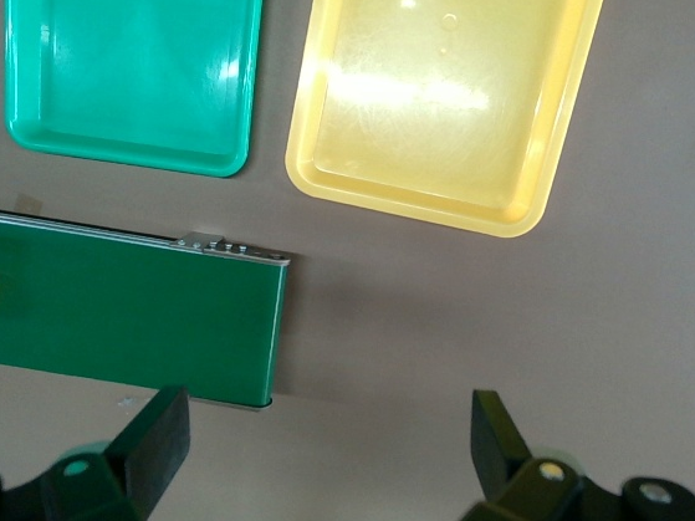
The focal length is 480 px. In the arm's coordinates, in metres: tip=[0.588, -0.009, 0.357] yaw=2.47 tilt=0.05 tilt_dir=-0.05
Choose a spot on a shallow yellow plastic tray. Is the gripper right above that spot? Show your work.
Shallow yellow plastic tray: pixel (450, 31)
Where the gripper would land: (367, 232)
Gap right in the picture ≈ 0.087 m
Gap up in the picture ≈ 0.203 m
Picture right, in the arm's axes = (cos(yaw), sin(yaw)) = (cos(2.47), sin(2.47)) = (-0.783, 0.622)
Picture up, in the arm's axes = (-sin(yaw), cos(yaw)) = (-0.622, -0.783)
Move = gap right × picture right + gap up × picture up = 0.087 × (-0.783, 0.622) + 0.203 × (-0.622, -0.783) = (-0.194, -0.105) m
Goal = tip + move = (0.588, -0.009) + (-0.194, -0.105) = (0.394, -0.114) m
Length of the move = √((-0.194)² + (-0.105)²) = 0.221 m
Lined up (within 0.02 m)? 0.221 ≥ 0.02, so no
